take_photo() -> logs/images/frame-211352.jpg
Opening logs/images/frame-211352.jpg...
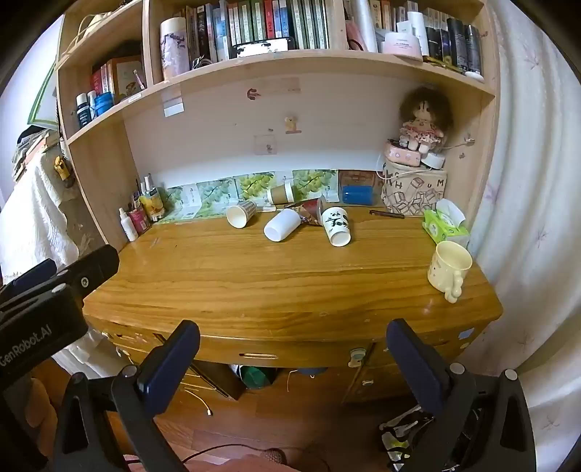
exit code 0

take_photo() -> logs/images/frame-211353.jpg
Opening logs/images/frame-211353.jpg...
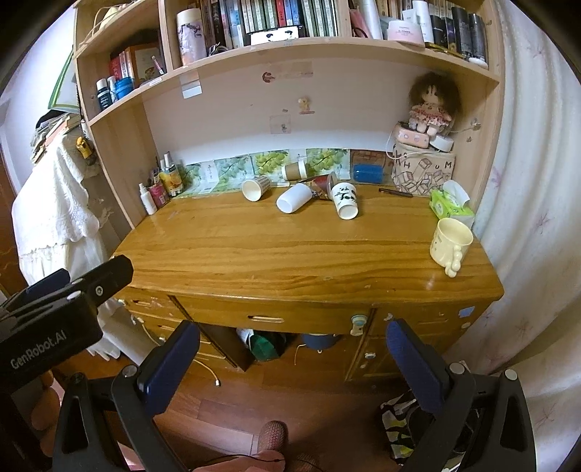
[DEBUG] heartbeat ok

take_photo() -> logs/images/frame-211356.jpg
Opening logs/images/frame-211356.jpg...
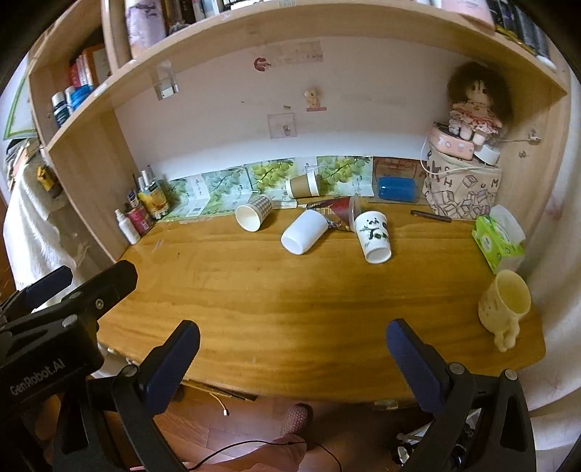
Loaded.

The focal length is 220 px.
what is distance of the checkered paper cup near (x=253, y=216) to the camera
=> 512 mm
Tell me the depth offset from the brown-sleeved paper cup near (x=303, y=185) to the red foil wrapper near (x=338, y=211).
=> -119 mm
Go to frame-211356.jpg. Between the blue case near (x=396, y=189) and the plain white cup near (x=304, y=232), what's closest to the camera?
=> the plain white cup
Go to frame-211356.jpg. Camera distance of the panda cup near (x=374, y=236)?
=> 390 mm
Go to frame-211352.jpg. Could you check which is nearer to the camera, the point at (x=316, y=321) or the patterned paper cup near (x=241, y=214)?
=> the point at (x=316, y=321)
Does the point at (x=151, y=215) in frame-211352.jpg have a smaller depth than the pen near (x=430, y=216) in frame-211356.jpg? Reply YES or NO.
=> NO
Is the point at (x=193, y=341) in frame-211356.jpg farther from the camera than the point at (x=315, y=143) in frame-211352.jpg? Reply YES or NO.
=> NO
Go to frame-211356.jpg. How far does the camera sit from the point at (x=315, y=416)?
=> 782 mm
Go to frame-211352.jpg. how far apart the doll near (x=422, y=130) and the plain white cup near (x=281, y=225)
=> 490 mm
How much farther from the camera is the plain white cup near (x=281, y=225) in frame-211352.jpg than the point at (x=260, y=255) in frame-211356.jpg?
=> 77 mm
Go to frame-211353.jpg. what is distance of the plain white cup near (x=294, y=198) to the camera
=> 583 mm
